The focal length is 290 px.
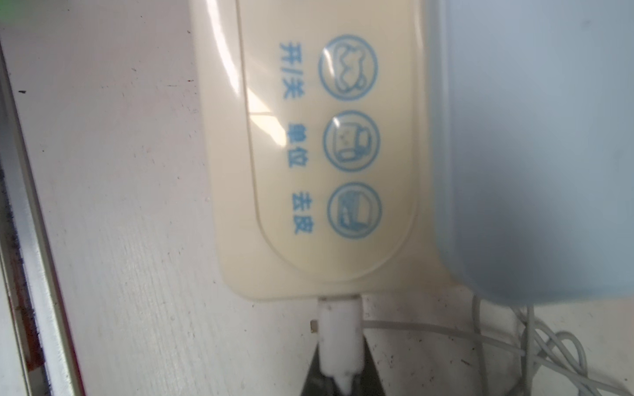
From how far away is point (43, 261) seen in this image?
0.186 meters

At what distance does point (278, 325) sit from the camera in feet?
0.631

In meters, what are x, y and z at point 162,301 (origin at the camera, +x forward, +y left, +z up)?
(0.188, 0.092, -0.057)

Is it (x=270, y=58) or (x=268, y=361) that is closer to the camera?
(x=270, y=58)

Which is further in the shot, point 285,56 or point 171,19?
point 171,19

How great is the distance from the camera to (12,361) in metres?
0.174

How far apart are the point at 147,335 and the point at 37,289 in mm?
66

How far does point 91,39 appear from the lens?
0.728ft

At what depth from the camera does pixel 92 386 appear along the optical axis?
0.575ft

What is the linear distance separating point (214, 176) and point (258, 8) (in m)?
0.037

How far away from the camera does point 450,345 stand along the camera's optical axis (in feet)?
0.666

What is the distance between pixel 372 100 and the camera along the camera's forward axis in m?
0.067

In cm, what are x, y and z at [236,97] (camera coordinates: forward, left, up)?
(6.9, 1.8, 2.2)

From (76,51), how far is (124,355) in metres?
0.195

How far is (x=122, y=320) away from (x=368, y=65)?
195 millimetres

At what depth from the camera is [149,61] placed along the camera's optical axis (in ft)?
0.735

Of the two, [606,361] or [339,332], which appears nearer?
[339,332]
